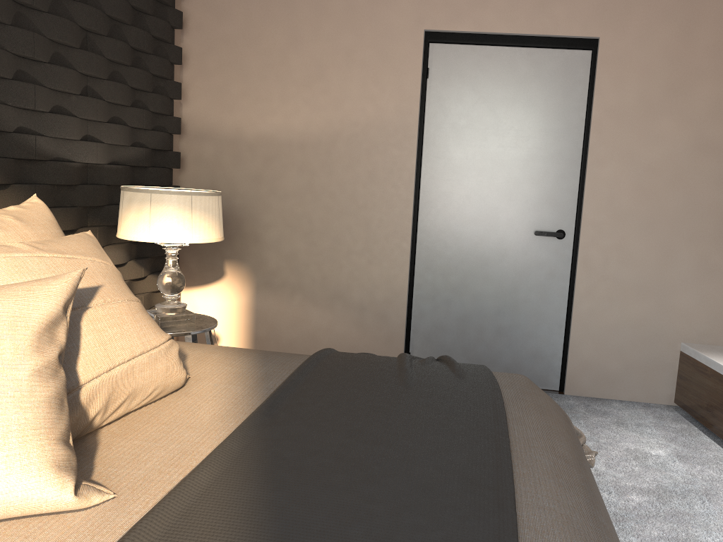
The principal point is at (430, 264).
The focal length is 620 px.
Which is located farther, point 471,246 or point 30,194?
point 471,246

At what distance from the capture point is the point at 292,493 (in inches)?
44.3

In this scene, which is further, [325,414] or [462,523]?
[325,414]

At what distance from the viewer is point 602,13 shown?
3.48 meters

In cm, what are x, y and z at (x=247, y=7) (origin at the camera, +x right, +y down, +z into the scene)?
(-108, -153, 369)

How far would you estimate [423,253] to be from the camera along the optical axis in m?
3.81

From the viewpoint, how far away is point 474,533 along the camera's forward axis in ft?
3.49

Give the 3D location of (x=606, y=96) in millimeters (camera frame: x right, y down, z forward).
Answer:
(1004, -959, 3534)

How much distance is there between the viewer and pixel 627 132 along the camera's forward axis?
3.55 m

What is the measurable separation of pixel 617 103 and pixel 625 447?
188cm

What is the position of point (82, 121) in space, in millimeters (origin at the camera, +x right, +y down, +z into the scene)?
(-1579, -651, 2823)

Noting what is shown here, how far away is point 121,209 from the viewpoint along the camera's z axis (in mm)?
2735

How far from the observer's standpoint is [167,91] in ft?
11.6

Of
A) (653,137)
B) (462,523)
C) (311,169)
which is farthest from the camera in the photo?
(311,169)

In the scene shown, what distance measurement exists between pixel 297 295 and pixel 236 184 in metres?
0.78

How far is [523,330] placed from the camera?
3.80 meters

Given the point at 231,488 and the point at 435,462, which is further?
the point at 435,462

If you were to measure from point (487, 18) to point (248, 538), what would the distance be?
3.22 metres

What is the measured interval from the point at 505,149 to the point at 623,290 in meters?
1.09

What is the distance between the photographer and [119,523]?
3.37 feet

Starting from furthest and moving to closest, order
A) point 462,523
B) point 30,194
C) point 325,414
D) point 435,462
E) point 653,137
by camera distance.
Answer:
point 653,137 → point 30,194 → point 325,414 → point 435,462 → point 462,523

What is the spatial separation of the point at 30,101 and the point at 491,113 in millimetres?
2302

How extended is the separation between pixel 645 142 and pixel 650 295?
2.91 feet
